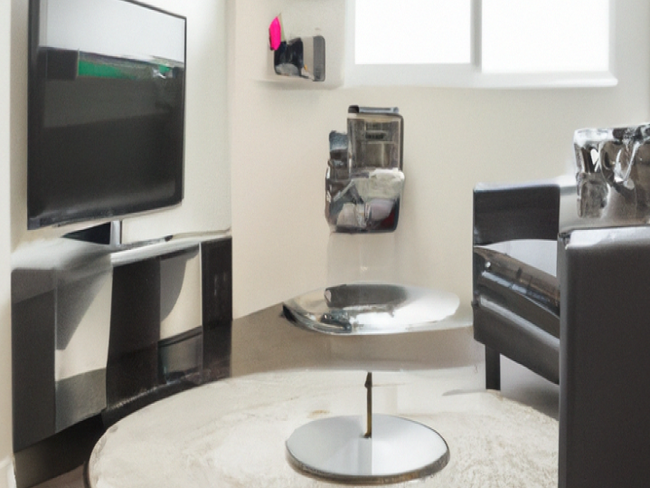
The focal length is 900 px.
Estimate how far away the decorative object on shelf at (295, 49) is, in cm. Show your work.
Edge pixels: (278, 17), (278, 76)
Real span ≈ 27.3 cm
Span in the image = 76 − 17 = 59 px
Depth = focal length × real span / span in the image = 900 × 27.3 / 59 = 416.4 cm
